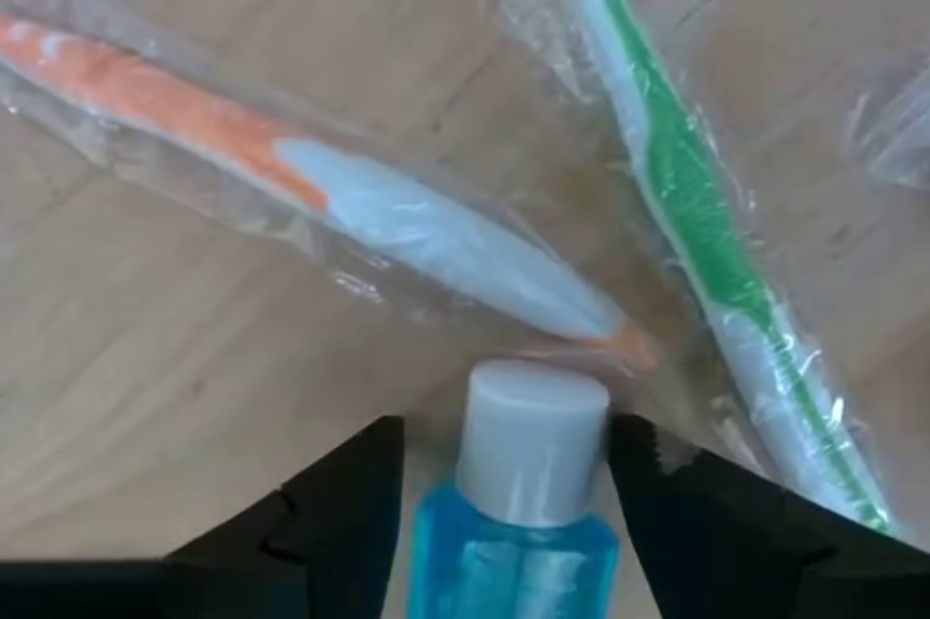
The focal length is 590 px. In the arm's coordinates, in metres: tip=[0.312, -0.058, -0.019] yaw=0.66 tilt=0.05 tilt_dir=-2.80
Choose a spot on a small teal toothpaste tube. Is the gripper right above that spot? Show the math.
Small teal toothpaste tube: pixel (514, 518)
Going straight down, the gripper lands at: (507, 435)
Gap right in the picture ≈ 0.000 m
Gap up in the picture ≈ -0.002 m
Picture right, in the arm's axes = (cos(yaw), sin(yaw)) = (cos(0.66), sin(0.66)) = (0.790, 0.613)
Picture up, in the arm's axes = (-sin(yaw), cos(yaw)) = (-0.613, 0.790)
Move = gap right × picture right + gap up × picture up = 0.000 × (0.790, 0.613) + (-0.002) × (-0.613, 0.790) = (0.001, -0.002) m
Goal = tip + move = (0.312, -0.058) + (0.001, -0.002) = (0.313, -0.060) m
Distance to move = √(0.001² + (-0.002)²) = 0.002 m
Lined up (within 0.02 m)? 0.002 < 0.02, so yes
